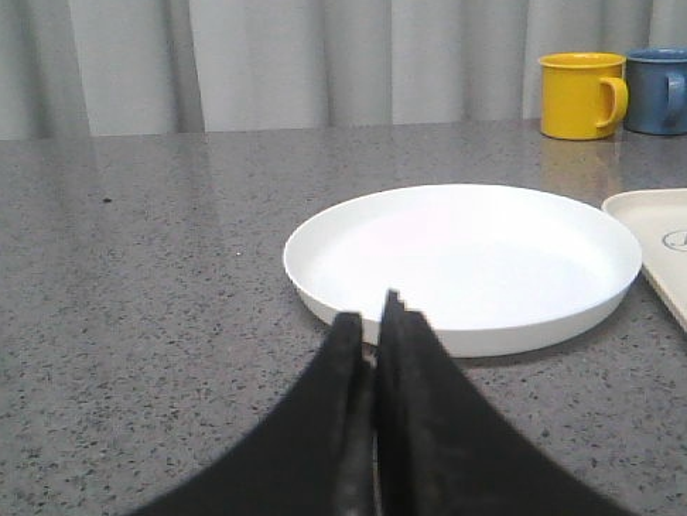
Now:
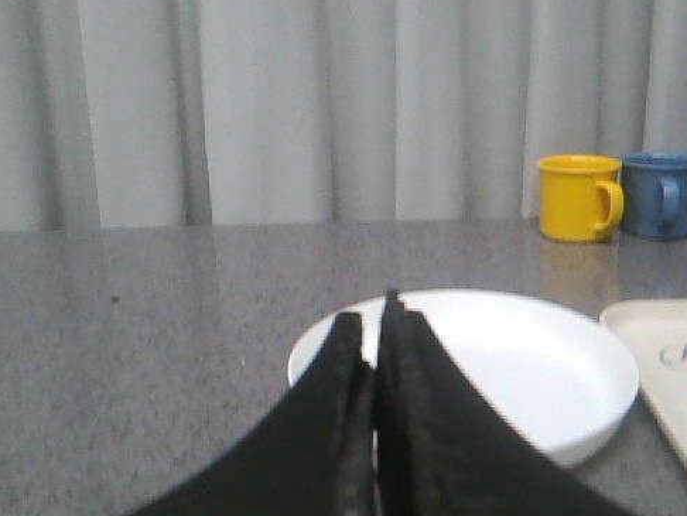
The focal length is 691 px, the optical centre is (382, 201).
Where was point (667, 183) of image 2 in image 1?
[673, 77]
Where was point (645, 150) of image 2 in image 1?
[650, 46]
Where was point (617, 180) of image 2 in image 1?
[621, 75]
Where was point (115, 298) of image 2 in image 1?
[106, 199]
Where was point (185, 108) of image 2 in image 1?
[171, 8]
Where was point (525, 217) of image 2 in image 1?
[525, 118]
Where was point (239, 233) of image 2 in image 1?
[232, 139]
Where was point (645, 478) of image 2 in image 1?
[647, 348]
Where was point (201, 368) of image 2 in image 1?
[196, 259]
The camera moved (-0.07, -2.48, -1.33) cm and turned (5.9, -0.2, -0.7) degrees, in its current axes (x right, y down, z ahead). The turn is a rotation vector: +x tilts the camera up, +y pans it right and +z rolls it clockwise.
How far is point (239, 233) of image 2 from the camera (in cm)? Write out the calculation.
In image 1: (232, 139)
Lens distortion: small
With the camera's turn undone = (232, 139) rotated by (-5.9, 0.2, 0.7) degrees = (235, 209)
Parallax in y = 209 - 233 = -24 px
Pixels from centre = 209 - 201 = 8 px
Depth = (focal length * move down - pixels from centre * move ahead) / parallax = (691 * (-2.48) - 8 * (-1.33)) / (-24) = (-1713.68 - (-10.64)) / (-24) = -1703.04 / (-24) = 71.0 cm
